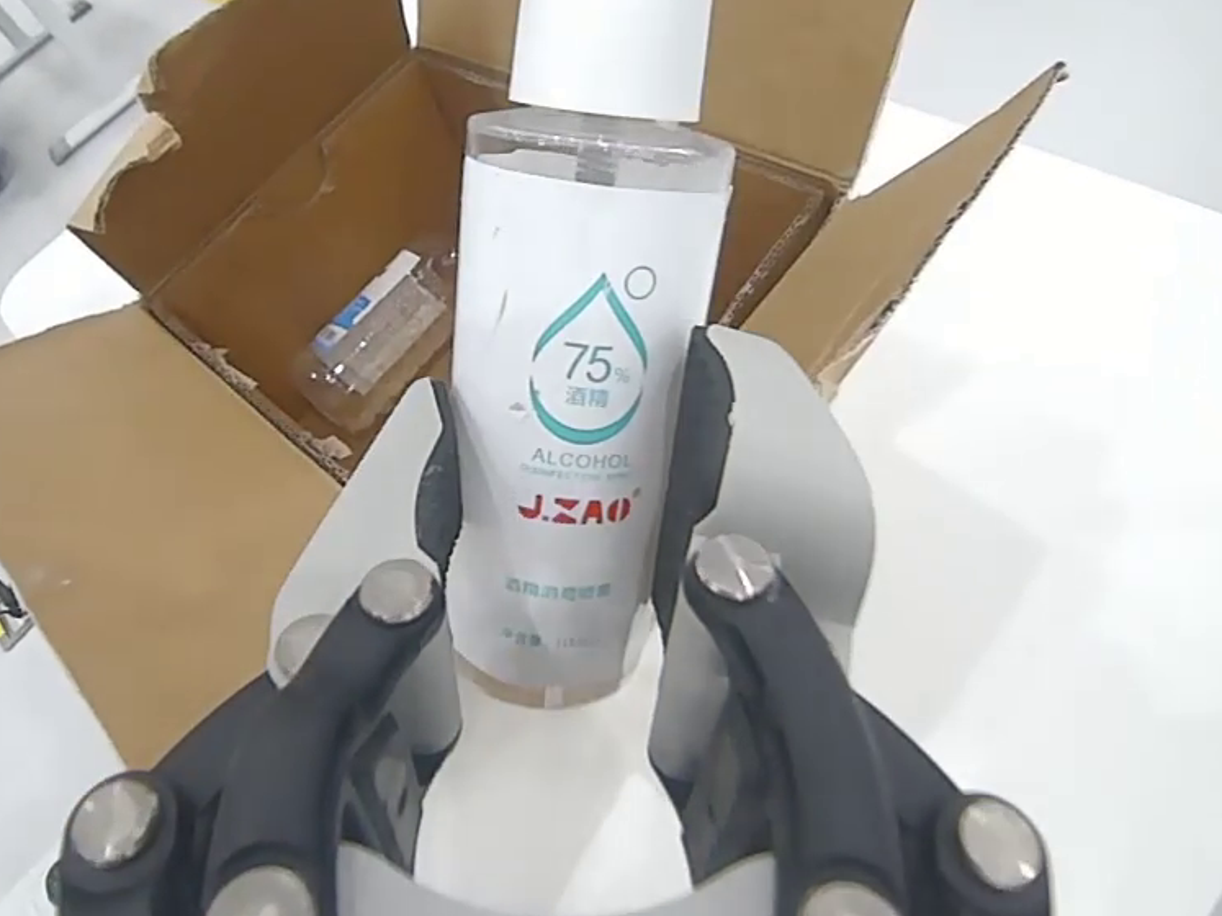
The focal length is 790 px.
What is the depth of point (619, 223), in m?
0.107
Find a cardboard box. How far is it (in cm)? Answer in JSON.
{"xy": [141, 462], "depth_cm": 33.7}
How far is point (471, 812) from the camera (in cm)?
40.9
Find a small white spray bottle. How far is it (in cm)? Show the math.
Position in the image: (593, 210)
Endpoints: (463, 192), (723, 219)
Apparent span = √((723 - 463)² + (219 - 192)²) = 261 px
Real span ≈ 3.8 cm
Depth = focal length × real span / apparent span = 790 × 3.8 / 261 = 11.5 cm
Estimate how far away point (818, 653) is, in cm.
7.9
